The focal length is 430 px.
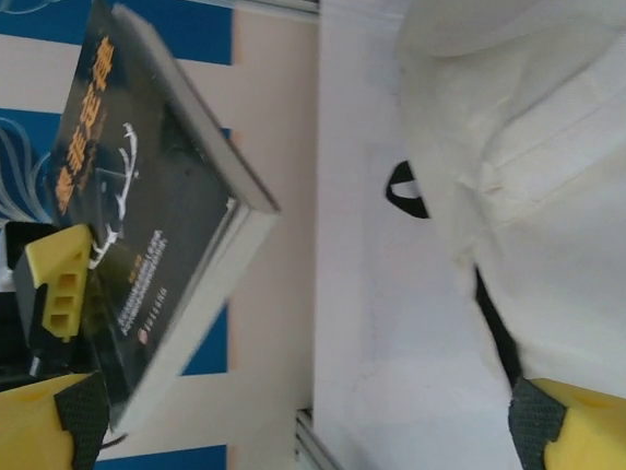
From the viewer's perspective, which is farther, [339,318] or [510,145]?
[339,318]

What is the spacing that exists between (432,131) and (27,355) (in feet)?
1.064

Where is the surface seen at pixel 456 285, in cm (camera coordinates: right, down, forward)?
(12.0, 4.3, 36.0)

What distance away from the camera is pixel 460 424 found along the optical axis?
349mm

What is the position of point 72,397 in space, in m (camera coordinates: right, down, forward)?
(-0.046, 0.031, 0.080)

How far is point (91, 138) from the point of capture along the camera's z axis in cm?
24.7

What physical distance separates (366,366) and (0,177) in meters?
0.577

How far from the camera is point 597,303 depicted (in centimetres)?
21.1

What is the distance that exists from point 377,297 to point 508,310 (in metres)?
0.240

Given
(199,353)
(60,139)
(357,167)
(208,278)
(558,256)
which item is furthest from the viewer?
(199,353)

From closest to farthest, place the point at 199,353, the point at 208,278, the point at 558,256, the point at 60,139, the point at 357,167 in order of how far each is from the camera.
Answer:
the point at 208,278 → the point at 558,256 → the point at 60,139 → the point at 357,167 → the point at 199,353

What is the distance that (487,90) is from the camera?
289 mm

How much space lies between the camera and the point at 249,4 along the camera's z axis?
728mm

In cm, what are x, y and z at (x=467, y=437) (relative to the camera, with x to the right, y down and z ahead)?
(12.3, 16.2, 34.0)

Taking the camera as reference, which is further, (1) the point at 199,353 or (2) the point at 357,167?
(1) the point at 199,353

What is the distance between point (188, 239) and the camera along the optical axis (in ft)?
0.528

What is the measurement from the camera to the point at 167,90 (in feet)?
0.597

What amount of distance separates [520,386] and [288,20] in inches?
31.16

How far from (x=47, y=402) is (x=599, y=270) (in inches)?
9.08

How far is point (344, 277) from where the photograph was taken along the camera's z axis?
578 mm

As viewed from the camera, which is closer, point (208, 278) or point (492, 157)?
point (208, 278)

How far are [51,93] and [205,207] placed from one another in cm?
62.9

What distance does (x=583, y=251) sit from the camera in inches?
8.45
